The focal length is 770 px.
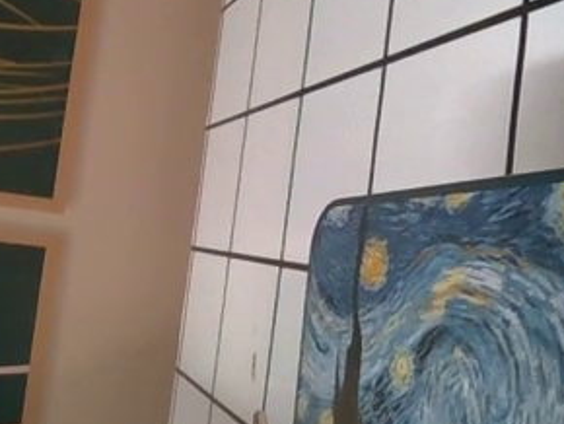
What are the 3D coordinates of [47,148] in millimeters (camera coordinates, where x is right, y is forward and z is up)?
(-206, 676, 56)

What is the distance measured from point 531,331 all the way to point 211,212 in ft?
1.57

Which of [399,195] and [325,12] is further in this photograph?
[325,12]

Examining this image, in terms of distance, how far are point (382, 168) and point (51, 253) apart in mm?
418

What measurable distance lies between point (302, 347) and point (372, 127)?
0.17 m

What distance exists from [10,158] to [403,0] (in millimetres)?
435

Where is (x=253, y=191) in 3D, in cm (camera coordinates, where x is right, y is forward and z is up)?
(-1.9, 50.8, 1.3)

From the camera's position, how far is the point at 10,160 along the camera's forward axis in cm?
66.6

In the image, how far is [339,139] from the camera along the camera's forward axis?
0.39 metres

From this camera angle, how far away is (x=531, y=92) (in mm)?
254

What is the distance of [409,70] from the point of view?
33.4 centimetres

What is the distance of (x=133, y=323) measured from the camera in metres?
0.70

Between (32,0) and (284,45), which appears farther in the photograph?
(32,0)

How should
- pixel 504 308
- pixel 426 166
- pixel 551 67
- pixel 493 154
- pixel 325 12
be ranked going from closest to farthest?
1. pixel 504 308
2. pixel 551 67
3. pixel 493 154
4. pixel 426 166
5. pixel 325 12

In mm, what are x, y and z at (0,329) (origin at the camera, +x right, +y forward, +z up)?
(-243, 662, -102)

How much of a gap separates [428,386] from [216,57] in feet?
1.70

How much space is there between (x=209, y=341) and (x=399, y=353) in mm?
405

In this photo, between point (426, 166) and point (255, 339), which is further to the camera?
point (255, 339)

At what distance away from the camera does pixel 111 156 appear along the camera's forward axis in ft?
2.27

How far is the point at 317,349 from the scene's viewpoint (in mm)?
206

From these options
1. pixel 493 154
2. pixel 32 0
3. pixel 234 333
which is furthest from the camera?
pixel 32 0

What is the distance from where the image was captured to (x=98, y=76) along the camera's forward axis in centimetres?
68.9

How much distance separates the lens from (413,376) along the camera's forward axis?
0.527ft
